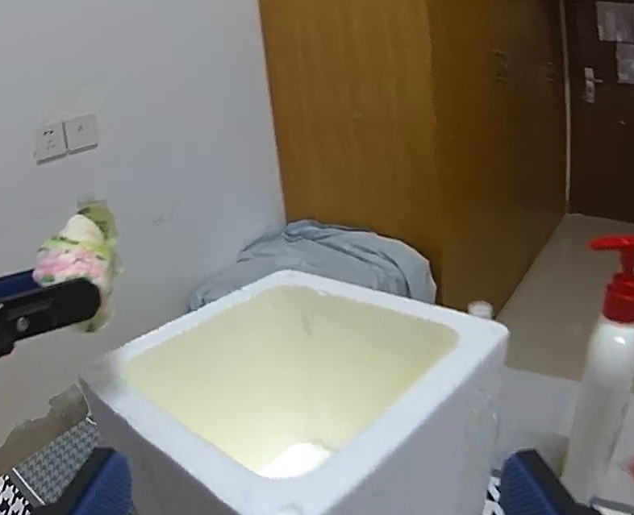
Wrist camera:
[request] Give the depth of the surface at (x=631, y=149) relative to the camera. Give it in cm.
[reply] 300.6cm
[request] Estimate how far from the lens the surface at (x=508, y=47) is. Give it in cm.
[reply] 185.8cm
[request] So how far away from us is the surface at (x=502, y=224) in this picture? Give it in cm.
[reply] 197.1cm
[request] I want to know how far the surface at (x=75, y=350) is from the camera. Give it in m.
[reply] 1.144m
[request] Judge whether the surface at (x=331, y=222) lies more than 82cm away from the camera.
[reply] yes
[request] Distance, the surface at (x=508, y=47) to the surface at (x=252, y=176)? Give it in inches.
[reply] 48.2in
